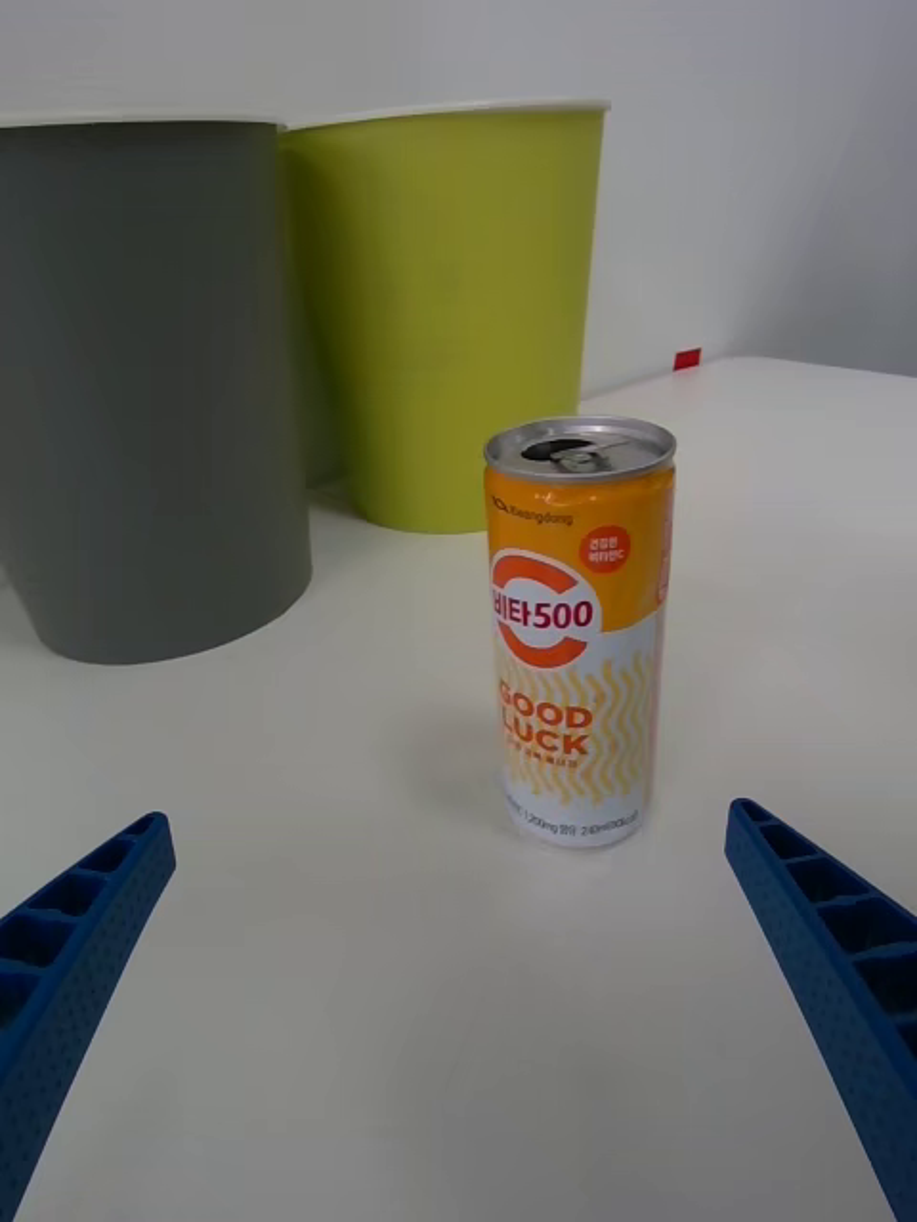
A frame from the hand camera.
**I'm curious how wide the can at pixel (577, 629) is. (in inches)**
1.9 in

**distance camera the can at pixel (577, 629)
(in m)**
0.206 m

